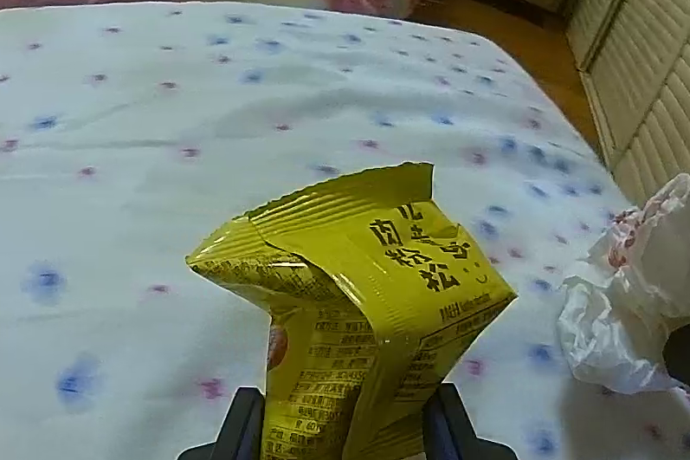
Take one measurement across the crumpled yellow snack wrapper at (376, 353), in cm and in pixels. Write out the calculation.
True span ≈ 6.6 cm
Endpoints: (318, 182), (412, 456)
Span in pixels = sqrt((412 - 318)^2 + (456 - 182)^2) = 290 px
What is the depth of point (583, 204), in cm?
25.6
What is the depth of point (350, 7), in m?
0.672
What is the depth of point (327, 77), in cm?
28.1
